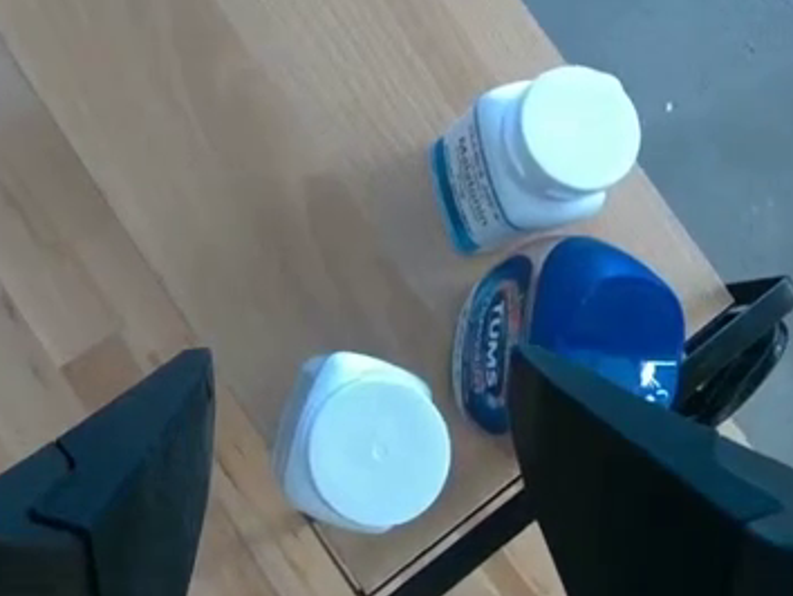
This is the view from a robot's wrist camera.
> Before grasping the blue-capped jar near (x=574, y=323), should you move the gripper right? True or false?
True
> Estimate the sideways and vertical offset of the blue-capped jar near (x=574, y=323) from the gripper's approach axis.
Right 0.065 m and down 0.033 m
